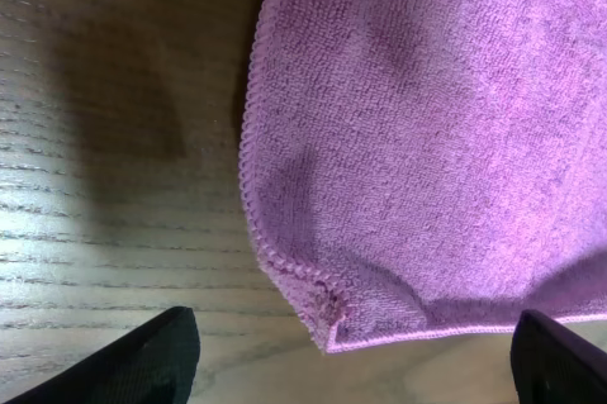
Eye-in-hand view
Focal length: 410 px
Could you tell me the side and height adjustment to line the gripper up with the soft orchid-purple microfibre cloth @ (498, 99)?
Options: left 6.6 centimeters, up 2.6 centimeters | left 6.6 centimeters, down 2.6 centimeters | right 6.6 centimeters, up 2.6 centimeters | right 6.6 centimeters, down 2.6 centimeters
right 6.6 centimeters, up 2.6 centimeters
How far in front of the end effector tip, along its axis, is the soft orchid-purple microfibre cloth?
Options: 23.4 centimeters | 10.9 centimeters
10.9 centimeters
